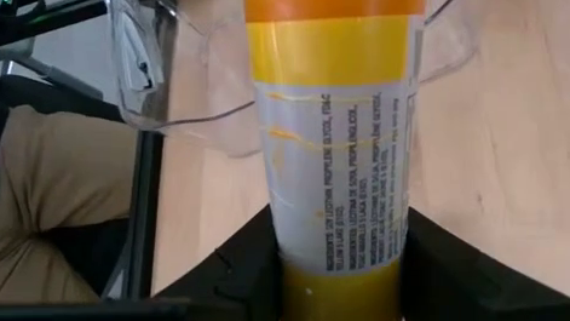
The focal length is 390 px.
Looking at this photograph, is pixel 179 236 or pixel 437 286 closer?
pixel 437 286

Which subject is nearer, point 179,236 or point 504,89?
point 504,89

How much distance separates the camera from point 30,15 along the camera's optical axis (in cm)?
48.5

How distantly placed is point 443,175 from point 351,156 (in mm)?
229

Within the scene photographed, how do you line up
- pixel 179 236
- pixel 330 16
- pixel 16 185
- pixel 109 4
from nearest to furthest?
pixel 330 16 → pixel 109 4 → pixel 179 236 → pixel 16 185

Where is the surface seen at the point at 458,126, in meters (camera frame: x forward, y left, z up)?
(0.277, -0.125, 0.024)

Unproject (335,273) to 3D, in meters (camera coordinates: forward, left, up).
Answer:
(0.076, -0.010, -0.022)

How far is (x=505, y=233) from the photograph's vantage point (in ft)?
0.814

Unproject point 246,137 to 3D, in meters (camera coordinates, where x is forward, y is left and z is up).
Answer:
(0.343, 0.033, 0.020)

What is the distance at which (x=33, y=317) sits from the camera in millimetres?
36

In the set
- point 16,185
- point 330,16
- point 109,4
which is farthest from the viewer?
point 16,185

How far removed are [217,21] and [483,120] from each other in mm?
265

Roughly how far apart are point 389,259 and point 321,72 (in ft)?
0.132

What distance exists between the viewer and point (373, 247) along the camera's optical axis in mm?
75

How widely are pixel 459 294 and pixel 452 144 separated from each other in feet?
0.762

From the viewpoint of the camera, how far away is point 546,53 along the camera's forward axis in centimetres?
26.5

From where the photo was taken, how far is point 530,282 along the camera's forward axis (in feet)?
0.204

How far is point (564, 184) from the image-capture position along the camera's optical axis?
0.242 m

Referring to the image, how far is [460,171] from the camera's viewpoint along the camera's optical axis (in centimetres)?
26.8

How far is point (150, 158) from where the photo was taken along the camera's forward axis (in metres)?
0.375

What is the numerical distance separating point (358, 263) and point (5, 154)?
633mm

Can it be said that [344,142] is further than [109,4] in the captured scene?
No

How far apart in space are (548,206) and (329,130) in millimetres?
242
